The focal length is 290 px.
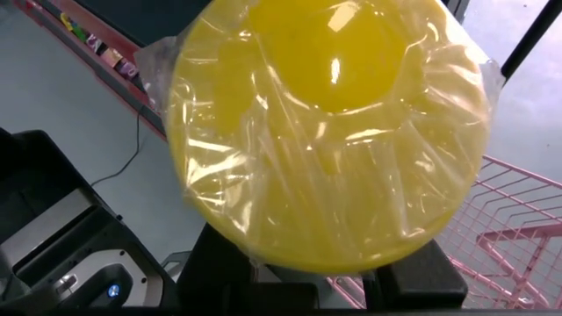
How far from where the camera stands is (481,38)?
1.35 meters

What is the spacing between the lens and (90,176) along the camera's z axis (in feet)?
4.70

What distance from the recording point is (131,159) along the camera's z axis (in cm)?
146.7

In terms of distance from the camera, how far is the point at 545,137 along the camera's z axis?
119.1cm

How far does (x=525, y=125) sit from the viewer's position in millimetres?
1222

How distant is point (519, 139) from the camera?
1.21m

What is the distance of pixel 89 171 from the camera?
1.45 metres
